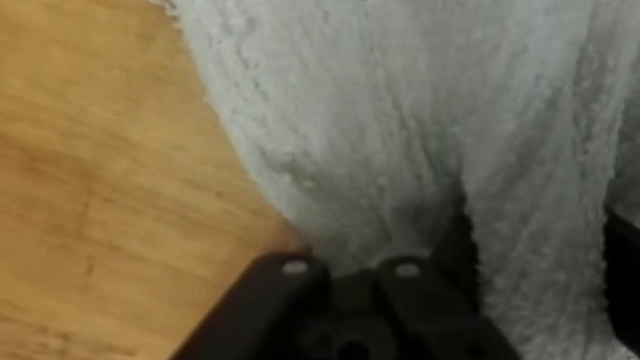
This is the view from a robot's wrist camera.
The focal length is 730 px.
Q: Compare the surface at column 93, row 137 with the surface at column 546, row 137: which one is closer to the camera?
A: Between the surface at column 93, row 137 and the surface at column 546, row 137, the one that comes first in depth is the surface at column 546, row 137.
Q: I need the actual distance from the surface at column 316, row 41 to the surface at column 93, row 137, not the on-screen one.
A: As the crow flies, the surface at column 316, row 41 to the surface at column 93, row 137 is 5.9 cm.
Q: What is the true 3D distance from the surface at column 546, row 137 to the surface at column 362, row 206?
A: The vector from the surface at column 546, row 137 to the surface at column 362, row 206 has a length of 4.2 cm.
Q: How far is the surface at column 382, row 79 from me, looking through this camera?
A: Along the camera's viewing axis, the surface at column 382, row 79 is 15.2 cm out.
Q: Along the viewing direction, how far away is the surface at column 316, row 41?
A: Measured from the camera, the surface at column 316, row 41 is 15.2 cm away.
